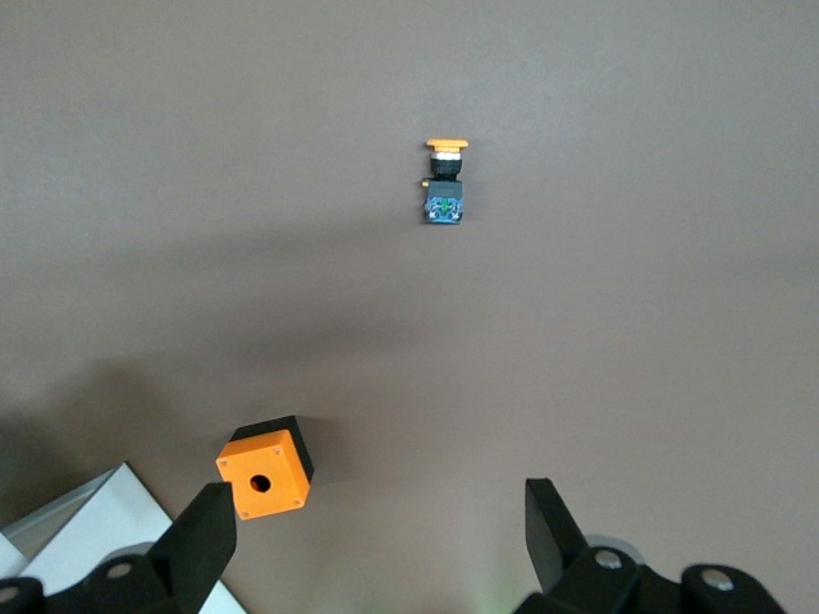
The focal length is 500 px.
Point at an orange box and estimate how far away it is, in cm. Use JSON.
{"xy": [265, 463], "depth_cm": 50.4}
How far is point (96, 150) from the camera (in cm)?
47.8
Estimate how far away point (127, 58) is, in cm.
45.4
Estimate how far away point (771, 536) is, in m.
0.61
